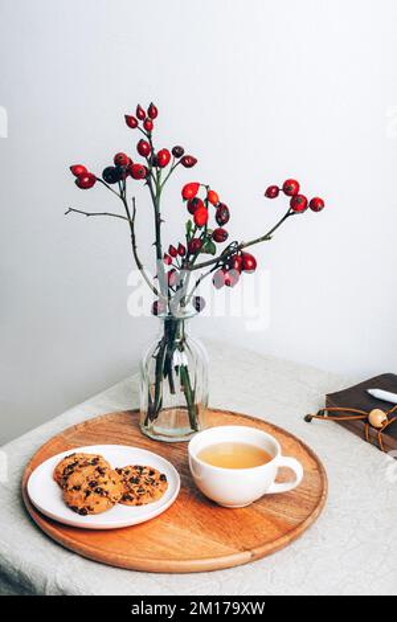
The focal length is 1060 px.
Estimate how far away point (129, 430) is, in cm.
132.8
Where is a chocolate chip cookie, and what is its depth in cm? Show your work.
Location: (93, 490)
Edge pixels: (64, 498), (121, 482)
Apparent span = √((121 − 64)² + (498 − 482)²) = 59 px
Real span ≈ 6.3 cm
Depth = focal length × real span ÷ apparent span = 1060 × 6.3 ÷ 59 = 113.2 cm
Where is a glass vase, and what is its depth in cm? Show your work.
Location: (174, 383)
Edge pixels: (171, 441), (176, 316)
Apparent span = √((176 − 171)² + (441 − 316)²) = 125 px
Real span ≈ 15.5 cm
Depth = focal length × real span ÷ apparent span = 1060 × 15.5 ÷ 125 = 131.4 cm
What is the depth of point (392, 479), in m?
1.239
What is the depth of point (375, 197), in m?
1.498
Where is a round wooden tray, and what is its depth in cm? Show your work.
Location: (192, 511)
Edge pixels: (23, 495), (319, 511)
Apparent span = √((319 − 23)² + (511 − 495)²) = 296 px
Real span ≈ 31.2 cm
Depth = focal length × real span ÷ apparent span = 1060 × 31.2 ÷ 296 = 111.7 cm
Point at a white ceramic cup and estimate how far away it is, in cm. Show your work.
Location: (240, 478)
Edge pixels: (189, 461), (302, 475)
Apparent span = √((302 − 189)² + (475 − 461)²) = 114 px
Real span ≈ 12.1 cm
Depth = focal length × real span ÷ apparent span = 1060 × 12.1 ÷ 114 = 112.5 cm
